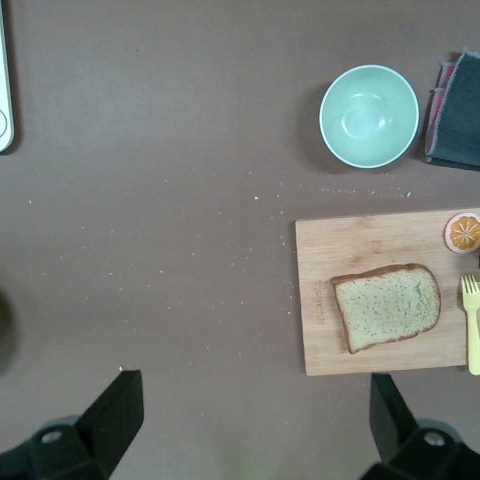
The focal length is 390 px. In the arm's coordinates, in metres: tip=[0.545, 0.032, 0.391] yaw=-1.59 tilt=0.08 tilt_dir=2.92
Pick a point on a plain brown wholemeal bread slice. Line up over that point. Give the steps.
Plain brown wholemeal bread slice: at (388, 304)
Spot straight below the gripper: (279, 230)
Error right in the image: about 0.153 m
Error up in the image: about -0.102 m
Image right, in the arm's axes = (cos(yaw), sin(yaw)) = (cos(-1.59), sin(-1.59)) = (-0.019, -1.000)
Image up, in the arm's axes = (-sin(yaw), cos(yaw)) = (1.000, -0.019)
Move = error right * image right + error up * image up = 0.153 * (-0.019, -1.000) + (-0.102) * (1.000, -0.019) = (-0.105, -0.151) m
Goal = tip + move = (0.545, 0.032) + (-0.105, -0.151) = (0.440, -0.119) m
Distance to move = sqrt((-0.105)^2 + (-0.151)^2) = 0.184 m
Lined up to begin with (within 0.02 m)? 0.184 >= 0.02, so no
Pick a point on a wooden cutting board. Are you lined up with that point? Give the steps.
Wooden cutting board: at (344, 245)
Spot straight below the gripper: (279, 230)
Error right in the image: about 0.091 m
Error up in the image: about -0.019 m
Image right, in the arm's axes = (cos(yaw), sin(yaw)) = (cos(-1.59), sin(-1.59)) = (-0.019, -1.000)
Image up, in the arm's axes = (-sin(yaw), cos(yaw)) = (1.000, -0.019)
Move = error right * image right + error up * image up = 0.091 * (-0.019, -1.000) + (-0.019) * (1.000, -0.019) = (-0.021, -0.091) m
Goal = tip + move = (0.545, 0.032) + (-0.021, -0.091) = (0.524, -0.059) m
Distance to move = sqrt((-0.021)^2 + (-0.091)^2) = 0.093 m
Lined up (within 0.02 m)? 0.093 >= 0.02, so no
